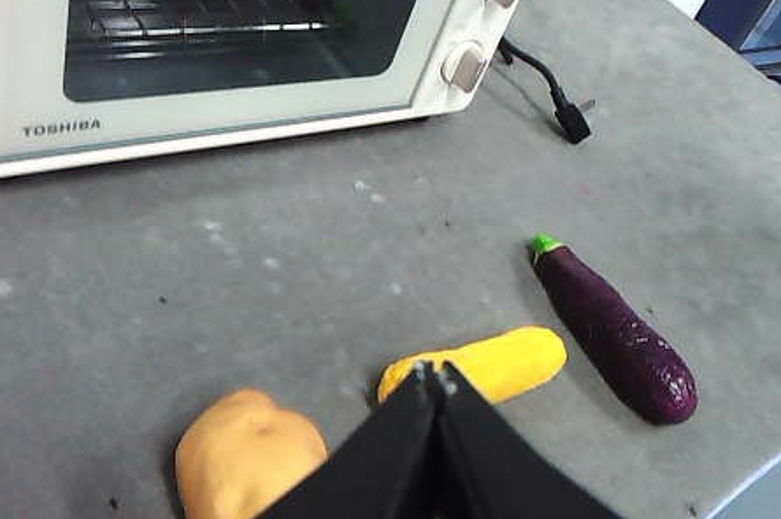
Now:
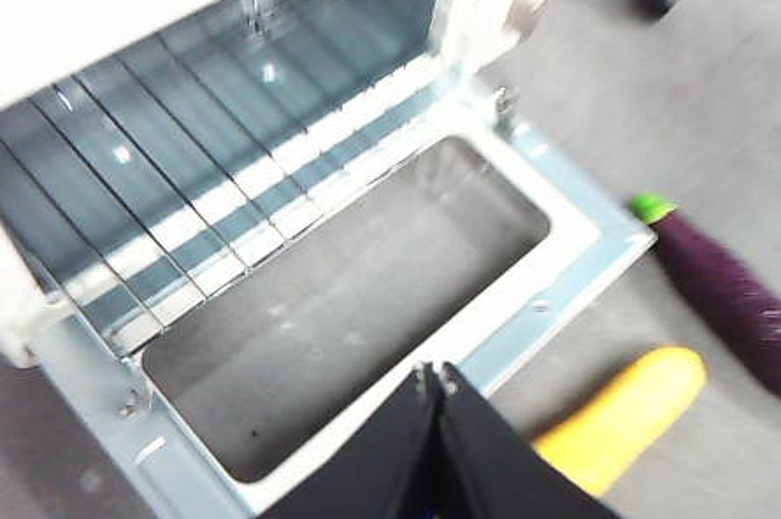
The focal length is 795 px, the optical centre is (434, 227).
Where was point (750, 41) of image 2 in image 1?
[648, 177]
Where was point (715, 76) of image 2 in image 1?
[616, 189]
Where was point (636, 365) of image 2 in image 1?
[508, 333]
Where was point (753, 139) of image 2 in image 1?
[641, 236]
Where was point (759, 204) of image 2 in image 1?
[638, 278]
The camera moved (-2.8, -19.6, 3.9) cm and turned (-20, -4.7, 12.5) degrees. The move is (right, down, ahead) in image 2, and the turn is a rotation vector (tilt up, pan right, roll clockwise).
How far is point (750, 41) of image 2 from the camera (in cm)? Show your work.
Same point in image 1: (648, 177)
Lens distortion: small
Corrected for the turn = (648, 177) rotated by (20, 4.7, -12.5) degrees = (695, -185)
Disparity in y = -185 − 41 = -226 px
Pixels from centre = -185 − 227 = -412 px
Depth = (focal length × move down − pixels from centre × move ahead) / disparity = (795 × (-19.6) − (-412) × 3.9) / (-226) = (-15582 − (-1606.8)) / (-226) = -13975.2 / (-226) = 61.8 cm
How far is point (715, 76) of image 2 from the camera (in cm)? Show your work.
Same point in image 1: (616, 189)
Lens distortion: small
Corrected for the turn = (616, 189) rotated by (20, 4.7, -12.5) degrees = (660, -161)
Disparity in y = -161 − 76 = -237 px
Pixels from centre = -161 − 227 = -388 px
Depth = (focal length × move down − pixels from centre × move ahead) / disparity = (795 × (-19.6) − (-388) × 3.9) / (-237) = (-15582 − (-1513.2)) / (-237) = -14068.8 / (-237) = 59.4 cm
